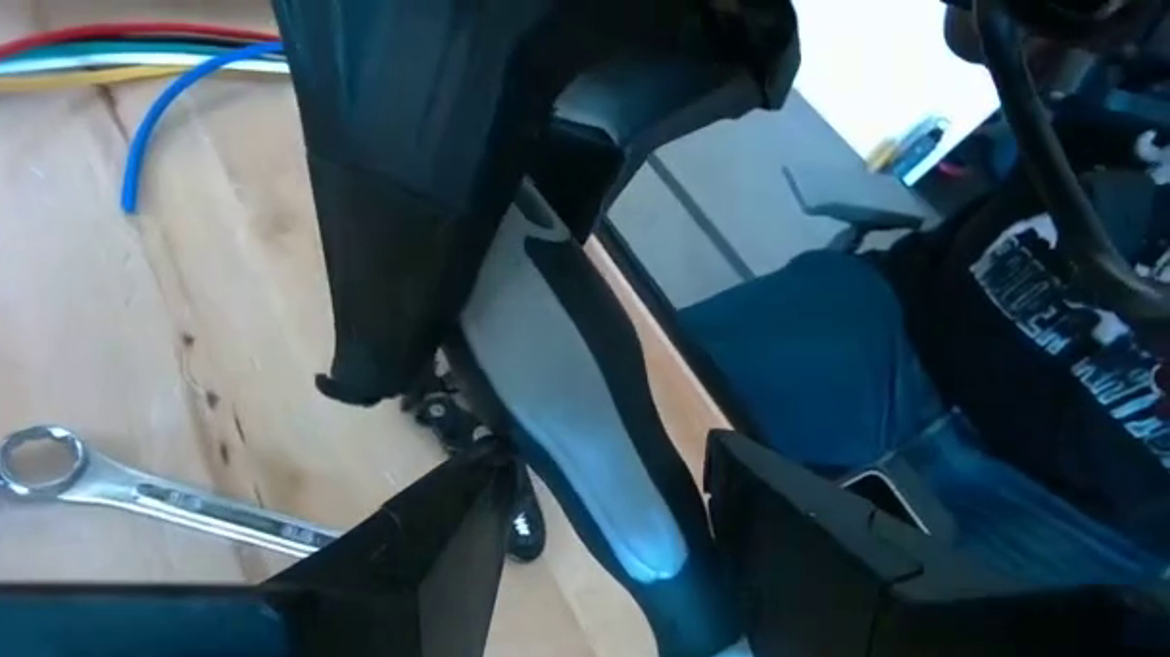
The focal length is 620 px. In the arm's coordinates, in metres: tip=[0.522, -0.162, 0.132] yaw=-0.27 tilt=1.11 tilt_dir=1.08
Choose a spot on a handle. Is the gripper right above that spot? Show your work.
Handle: at (611, 479)
Where the gripper would land: (616, 459)
Gap right in the picture ≈ -0.006 m
Gap up in the picture ≈ -0.009 m
Picture right, in the arm's axes = (cos(yaw), sin(yaw)) = (cos(-0.27), sin(-0.27)) = (0.964, -0.267)
Picture up, in the arm's axes = (-sin(yaw), cos(yaw)) = (0.267, 0.964)
Move = gap right × picture right + gap up × picture up = -0.006 × (0.964, -0.267) + (-0.009) × (0.267, 0.964) = (-0.008, -0.007) m
Target = tip + move = (0.522, -0.162) + (-0.008, -0.007) = (0.514, -0.169) m
Distance to move = √((-0.008)² + (-0.007)²) = 0.011 m
Lined up (within 0.02 m)? 0.011 < 0.02, so yes
